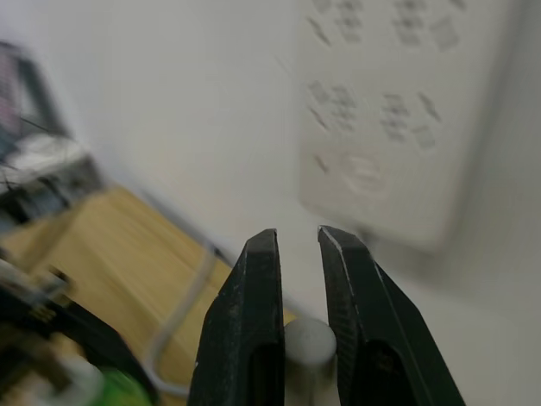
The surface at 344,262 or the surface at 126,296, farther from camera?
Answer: The surface at 126,296.
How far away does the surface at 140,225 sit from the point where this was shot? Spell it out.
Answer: Fifty-six centimetres.
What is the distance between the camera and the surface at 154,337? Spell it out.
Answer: Thirty-eight centimetres.
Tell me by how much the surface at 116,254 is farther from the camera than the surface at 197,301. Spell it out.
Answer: Nine centimetres.
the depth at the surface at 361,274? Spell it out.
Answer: Seven centimetres.
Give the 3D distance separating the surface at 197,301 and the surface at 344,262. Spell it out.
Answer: Thirty-eight centimetres.
